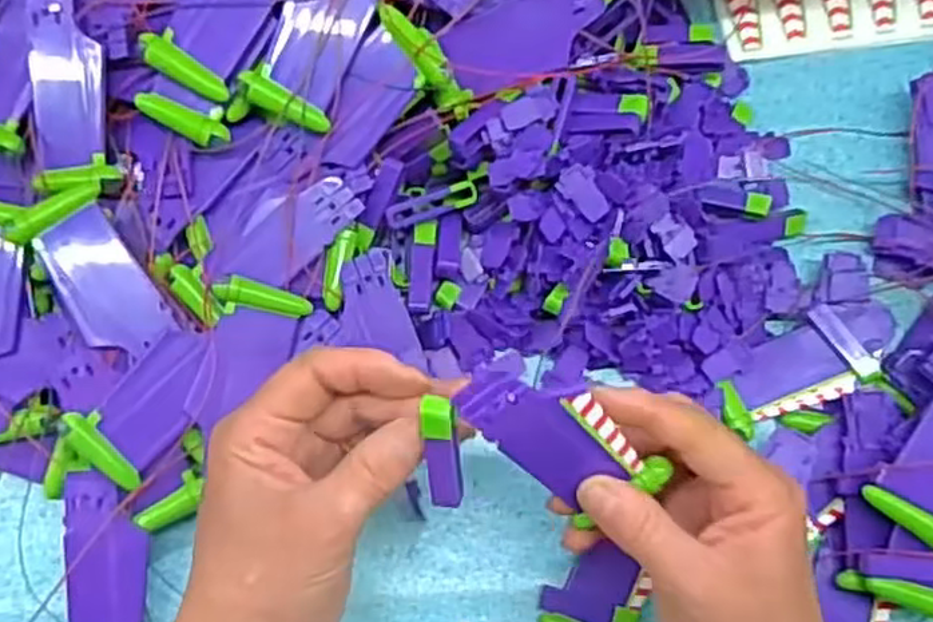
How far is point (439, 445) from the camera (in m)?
0.304
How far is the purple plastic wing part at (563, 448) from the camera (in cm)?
31.0
